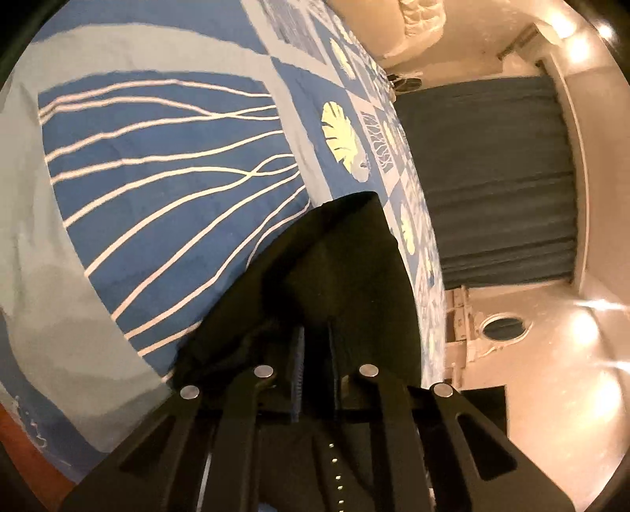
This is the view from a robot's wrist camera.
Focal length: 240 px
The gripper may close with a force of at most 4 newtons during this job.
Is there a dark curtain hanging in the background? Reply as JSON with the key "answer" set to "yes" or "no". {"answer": "yes"}
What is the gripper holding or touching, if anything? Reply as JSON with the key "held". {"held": "black cloth"}
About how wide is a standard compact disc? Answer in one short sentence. A standard compact disc is 12 centimetres across.
Estimate the distance between the camera and pixel (466, 134). Use meters. 1.919
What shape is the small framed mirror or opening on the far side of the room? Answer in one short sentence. It is oval.
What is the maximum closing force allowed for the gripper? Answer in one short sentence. The maximum closing force is 4 newtons.
